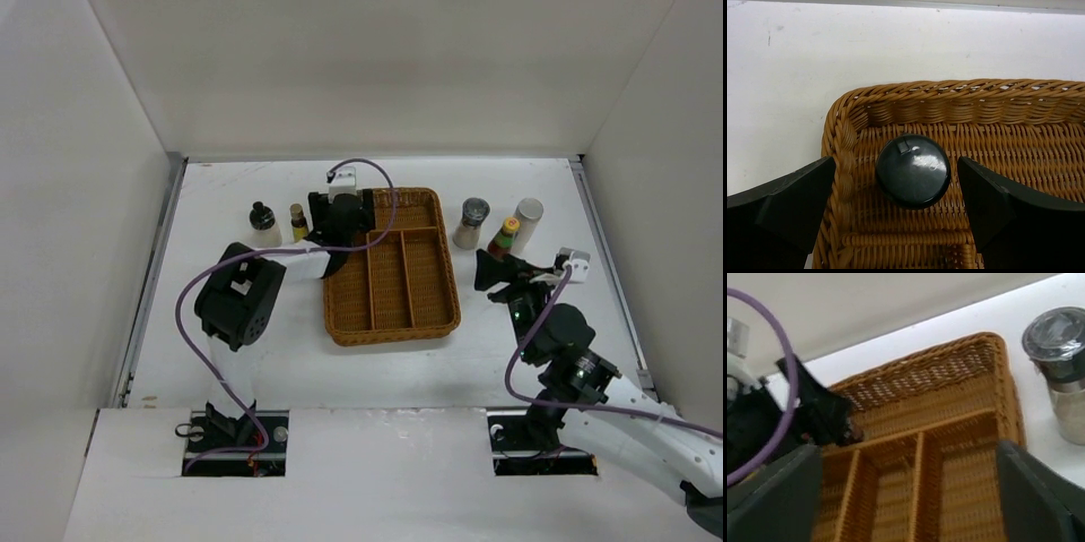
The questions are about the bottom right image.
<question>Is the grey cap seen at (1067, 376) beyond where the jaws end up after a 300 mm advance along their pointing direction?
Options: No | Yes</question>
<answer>No</answer>
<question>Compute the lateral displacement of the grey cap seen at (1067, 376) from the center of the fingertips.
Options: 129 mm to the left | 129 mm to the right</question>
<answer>129 mm to the right</answer>
